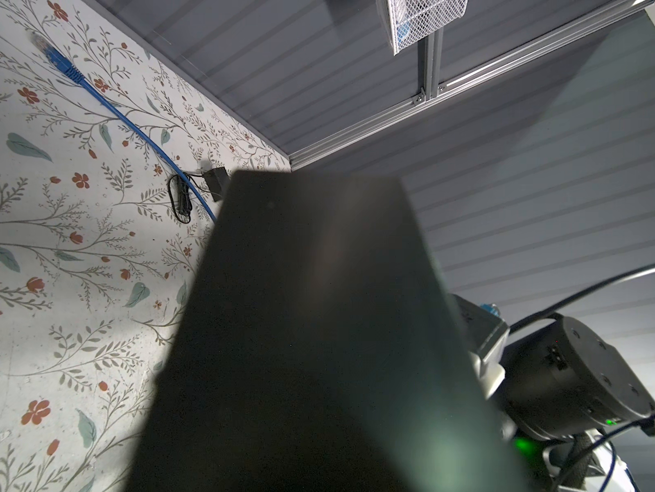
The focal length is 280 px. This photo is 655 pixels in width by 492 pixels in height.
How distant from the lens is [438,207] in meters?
0.805

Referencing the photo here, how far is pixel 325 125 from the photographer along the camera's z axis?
83.7cm

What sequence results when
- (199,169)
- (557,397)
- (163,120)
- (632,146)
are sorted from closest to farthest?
1. (557,397)
2. (163,120)
3. (199,169)
4. (632,146)

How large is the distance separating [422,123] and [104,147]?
0.788m

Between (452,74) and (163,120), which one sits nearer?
(163,120)

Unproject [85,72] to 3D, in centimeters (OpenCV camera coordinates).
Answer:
(-28.6, -19.1, 30.7)

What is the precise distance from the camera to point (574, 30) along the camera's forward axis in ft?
2.321

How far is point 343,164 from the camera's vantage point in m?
0.904

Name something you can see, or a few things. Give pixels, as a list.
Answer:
- blue network cable (108,106)

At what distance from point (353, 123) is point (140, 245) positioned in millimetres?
719

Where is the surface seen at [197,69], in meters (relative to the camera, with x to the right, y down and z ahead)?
(-0.255, -0.323, 0.524)

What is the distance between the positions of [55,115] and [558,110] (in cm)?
99.6

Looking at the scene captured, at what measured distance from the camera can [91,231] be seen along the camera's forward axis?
27.0 cm

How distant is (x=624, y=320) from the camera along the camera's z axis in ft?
2.197

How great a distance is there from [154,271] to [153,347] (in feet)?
0.273

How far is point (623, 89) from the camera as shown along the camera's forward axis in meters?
0.695

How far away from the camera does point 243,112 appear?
678 mm

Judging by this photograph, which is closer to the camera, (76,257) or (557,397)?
(557,397)
